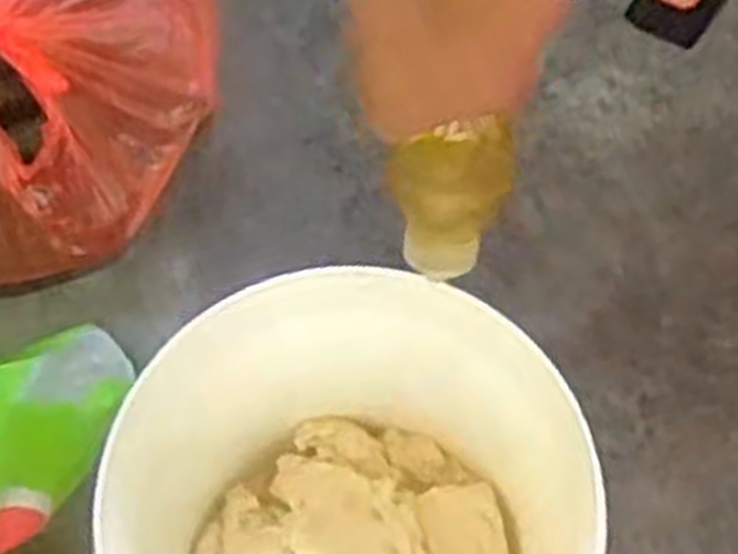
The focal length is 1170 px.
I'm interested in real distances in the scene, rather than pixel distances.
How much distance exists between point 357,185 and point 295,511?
361 millimetres

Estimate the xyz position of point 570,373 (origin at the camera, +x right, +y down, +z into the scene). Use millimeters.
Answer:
(188, 90, 1085)

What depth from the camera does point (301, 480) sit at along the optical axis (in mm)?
974

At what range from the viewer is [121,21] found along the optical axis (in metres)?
1.065

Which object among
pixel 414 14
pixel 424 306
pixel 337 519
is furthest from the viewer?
pixel 337 519

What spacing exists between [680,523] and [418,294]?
43.2 centimetres

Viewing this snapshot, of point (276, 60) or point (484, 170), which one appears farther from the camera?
point (276, 60)

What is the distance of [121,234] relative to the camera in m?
1.046

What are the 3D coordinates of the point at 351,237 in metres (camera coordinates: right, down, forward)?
(-0.017, -0.039, 1.160)

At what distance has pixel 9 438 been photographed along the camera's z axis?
27.93 inches

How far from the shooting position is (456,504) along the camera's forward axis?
3.101 feet

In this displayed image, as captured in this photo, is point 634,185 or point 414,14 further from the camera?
point 634,185

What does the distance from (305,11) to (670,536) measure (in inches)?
25.82

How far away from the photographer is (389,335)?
2.683 feet

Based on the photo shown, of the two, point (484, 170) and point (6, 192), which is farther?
point (6, 192)

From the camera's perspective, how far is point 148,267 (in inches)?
44.13

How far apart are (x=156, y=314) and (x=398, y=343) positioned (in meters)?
0.342

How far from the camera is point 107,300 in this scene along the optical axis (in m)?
1.106

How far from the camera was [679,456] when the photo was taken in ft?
3.511

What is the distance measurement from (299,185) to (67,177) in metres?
0.244

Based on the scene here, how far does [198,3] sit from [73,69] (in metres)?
0.159

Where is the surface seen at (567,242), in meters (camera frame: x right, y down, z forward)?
(0.193, -0.034, 1.137)

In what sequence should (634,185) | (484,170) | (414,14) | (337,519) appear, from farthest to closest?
1. (634,185)
2. (337,519)
3. (484,170)
4. (414,14)
